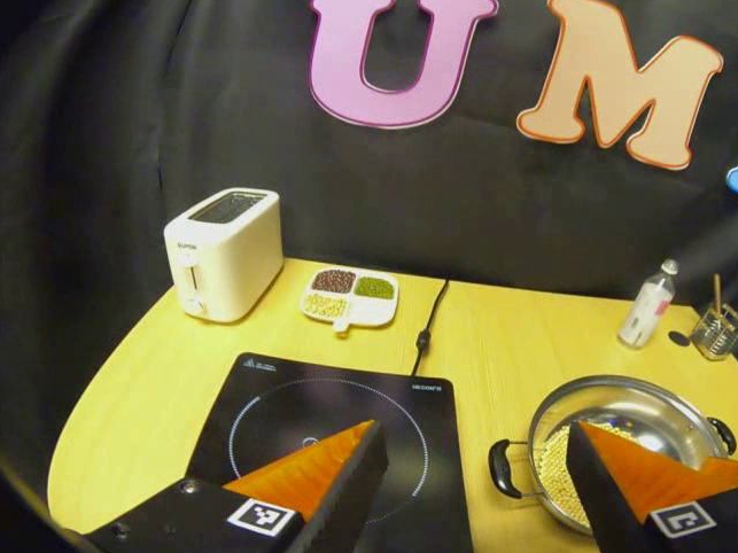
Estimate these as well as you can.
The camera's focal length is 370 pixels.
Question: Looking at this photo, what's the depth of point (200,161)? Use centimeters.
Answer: 66.6 cm

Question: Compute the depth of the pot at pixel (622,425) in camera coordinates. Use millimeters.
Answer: 348 mm

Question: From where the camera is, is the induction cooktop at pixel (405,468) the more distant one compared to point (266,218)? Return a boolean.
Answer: false

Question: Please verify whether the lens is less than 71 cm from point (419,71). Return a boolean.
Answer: true

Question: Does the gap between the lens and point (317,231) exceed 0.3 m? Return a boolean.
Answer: true

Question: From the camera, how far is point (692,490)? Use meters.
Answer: 0.058 m

